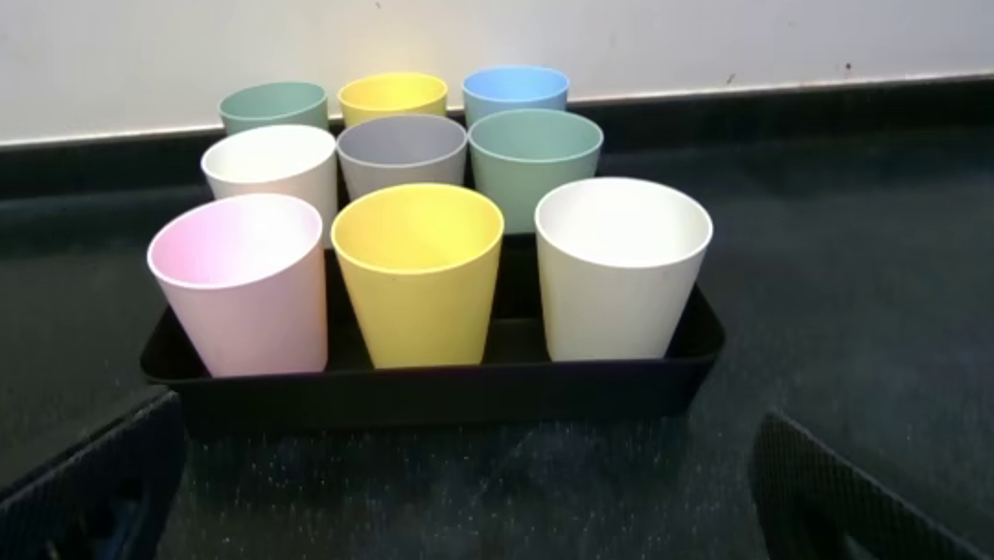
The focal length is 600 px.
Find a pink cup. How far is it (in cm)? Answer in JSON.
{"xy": [234, 256], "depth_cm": 29.1}
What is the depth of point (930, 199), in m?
0.427
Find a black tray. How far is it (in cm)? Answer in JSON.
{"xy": [520, 387], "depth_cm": 26.0}
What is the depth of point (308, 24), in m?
0.439
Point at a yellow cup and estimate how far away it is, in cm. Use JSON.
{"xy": [418, 231], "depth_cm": 29.5}
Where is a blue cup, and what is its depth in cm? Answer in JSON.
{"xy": [532, 83], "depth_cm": 42.9}
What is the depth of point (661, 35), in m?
0.465
